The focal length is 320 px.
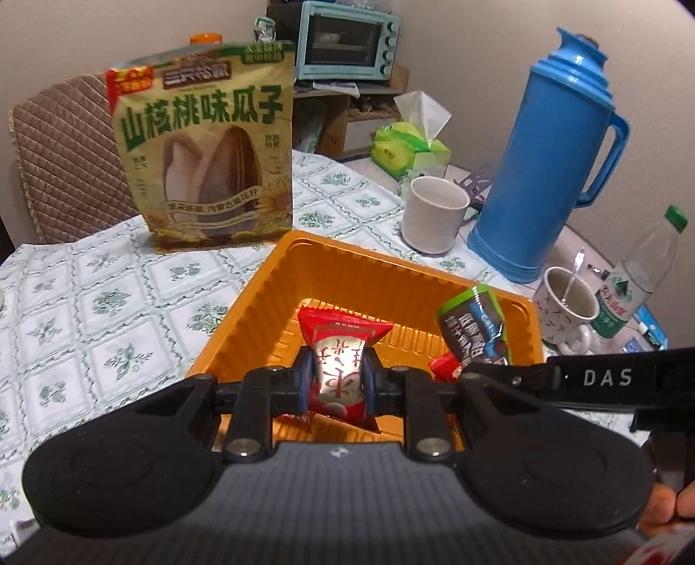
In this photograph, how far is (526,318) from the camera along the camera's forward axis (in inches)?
11.23

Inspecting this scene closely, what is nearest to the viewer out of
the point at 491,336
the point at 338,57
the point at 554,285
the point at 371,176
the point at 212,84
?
the point at 491,336

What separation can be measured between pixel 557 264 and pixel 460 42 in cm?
90.4

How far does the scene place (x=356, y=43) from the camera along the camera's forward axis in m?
1.001

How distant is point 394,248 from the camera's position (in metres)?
0.443

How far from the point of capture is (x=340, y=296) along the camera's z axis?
13.61 inches

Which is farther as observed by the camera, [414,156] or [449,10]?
[449,10]

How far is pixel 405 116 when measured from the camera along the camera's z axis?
0.576m

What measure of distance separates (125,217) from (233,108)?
2.801ft

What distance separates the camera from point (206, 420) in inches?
3.11

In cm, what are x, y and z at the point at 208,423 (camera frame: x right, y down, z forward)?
(-3.7, 4.2, 8.0)

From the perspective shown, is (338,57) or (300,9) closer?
(300,9)

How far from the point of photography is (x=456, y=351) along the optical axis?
194 millimetres

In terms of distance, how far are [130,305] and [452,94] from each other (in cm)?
120.0

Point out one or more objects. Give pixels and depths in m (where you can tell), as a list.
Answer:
- blue thermos [547, 165]: 0.324 m
- big sunflower seed bag [204, 152]: 0.300 m
- white mug [435, 213]: 0.390 m
- tissue pack [408, 144]: 0.558 m
- orange tray [261, 278]: 0.280 m
- water bottle [639, 270]

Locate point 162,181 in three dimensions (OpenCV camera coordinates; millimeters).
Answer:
(-194, -102, 308)

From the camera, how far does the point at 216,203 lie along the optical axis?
1.146ft

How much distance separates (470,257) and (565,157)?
0.200 meters
